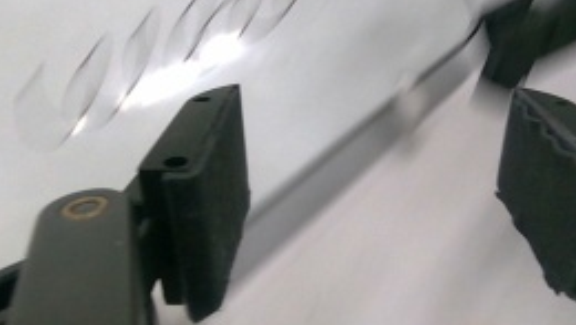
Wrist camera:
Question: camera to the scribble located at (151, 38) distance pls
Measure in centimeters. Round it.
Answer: 21 cm

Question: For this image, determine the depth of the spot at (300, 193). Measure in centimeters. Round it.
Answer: 26 cm

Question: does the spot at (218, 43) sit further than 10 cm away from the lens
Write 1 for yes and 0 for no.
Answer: 1

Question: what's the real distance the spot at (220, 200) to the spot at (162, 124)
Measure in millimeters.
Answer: 125 mm

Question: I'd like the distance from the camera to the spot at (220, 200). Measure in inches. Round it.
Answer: 3 in

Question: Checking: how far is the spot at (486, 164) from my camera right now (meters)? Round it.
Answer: 0.27 m

